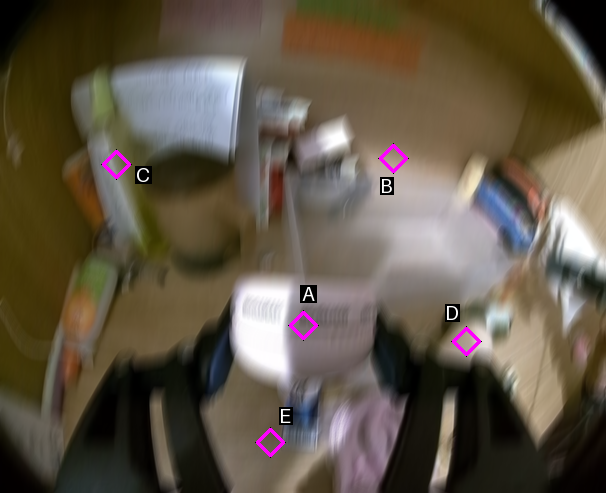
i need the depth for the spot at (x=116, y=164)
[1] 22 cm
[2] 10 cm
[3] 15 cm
3
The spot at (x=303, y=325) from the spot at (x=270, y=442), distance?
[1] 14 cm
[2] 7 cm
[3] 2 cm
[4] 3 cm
1
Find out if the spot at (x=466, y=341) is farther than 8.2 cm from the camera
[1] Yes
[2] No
1
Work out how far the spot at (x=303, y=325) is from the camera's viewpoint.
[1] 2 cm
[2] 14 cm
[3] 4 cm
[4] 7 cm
4
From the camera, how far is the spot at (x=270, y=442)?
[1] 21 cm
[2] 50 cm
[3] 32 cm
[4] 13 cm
4
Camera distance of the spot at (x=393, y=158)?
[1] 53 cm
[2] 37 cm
2
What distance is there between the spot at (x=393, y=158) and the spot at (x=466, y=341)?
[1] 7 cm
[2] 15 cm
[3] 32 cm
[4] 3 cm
3
